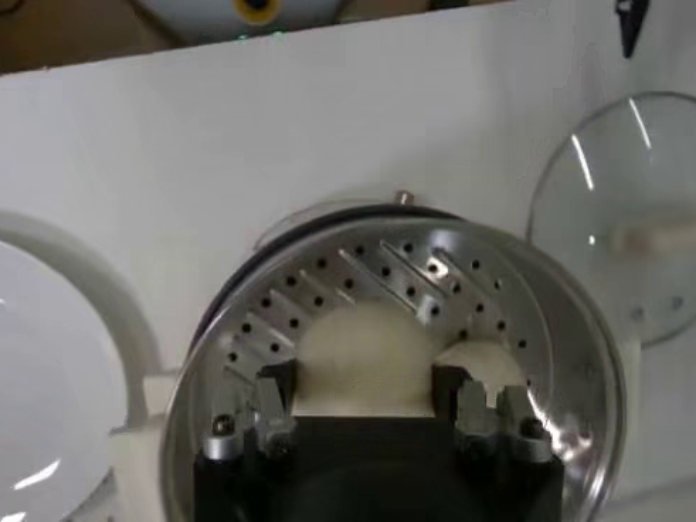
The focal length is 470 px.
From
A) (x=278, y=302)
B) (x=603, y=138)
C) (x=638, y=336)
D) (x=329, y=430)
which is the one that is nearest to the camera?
(x=329, y=430)

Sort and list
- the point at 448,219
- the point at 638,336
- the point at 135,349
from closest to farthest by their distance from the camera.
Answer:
the point at 448,219, the point at 135,349, the point at 638,336

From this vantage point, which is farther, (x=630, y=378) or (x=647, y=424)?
(x=647, y=424)

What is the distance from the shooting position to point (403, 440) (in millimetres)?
154

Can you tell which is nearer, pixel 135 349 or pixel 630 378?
pixel 630 378

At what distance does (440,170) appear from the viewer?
0.476 meters

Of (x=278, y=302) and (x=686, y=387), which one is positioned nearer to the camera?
(x=278, y=302)

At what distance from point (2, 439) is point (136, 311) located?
183 mm

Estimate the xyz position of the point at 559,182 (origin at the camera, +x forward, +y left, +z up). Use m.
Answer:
(0.498, -0.225, 0.084)

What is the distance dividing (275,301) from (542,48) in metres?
0.378

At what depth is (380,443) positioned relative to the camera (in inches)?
5.98

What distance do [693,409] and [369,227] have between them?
0.580 metres

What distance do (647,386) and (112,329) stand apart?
0.620 metres

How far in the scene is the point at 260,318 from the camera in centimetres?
32.0

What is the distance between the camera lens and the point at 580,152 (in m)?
0.496

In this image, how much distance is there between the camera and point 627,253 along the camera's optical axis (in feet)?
1.726

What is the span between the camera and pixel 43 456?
1.487ft

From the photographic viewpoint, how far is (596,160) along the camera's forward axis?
50.1 cm

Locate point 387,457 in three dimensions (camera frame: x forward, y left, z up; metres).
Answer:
(0.144, -0.012, -0.061)

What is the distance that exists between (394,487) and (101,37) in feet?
4.078

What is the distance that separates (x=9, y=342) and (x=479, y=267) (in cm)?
43.2

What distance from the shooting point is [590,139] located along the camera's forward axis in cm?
49.6

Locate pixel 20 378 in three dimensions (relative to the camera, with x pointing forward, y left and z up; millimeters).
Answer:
(437, 316, -113)
